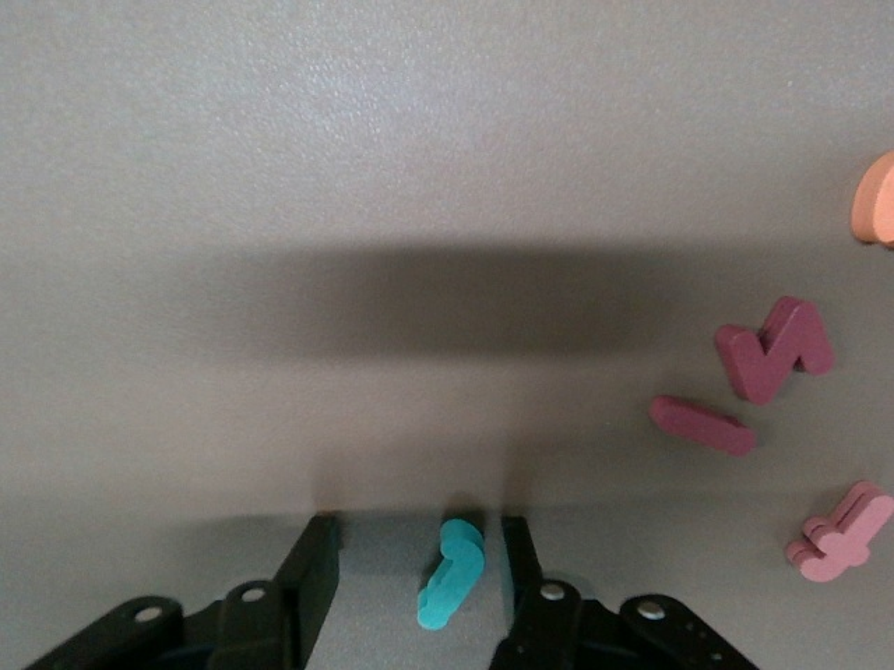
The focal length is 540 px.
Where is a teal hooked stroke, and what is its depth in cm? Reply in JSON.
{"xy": [450, 572], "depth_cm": 15.7}
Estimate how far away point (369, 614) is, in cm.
16.7
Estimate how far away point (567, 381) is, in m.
0.150
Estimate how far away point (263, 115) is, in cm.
12.8
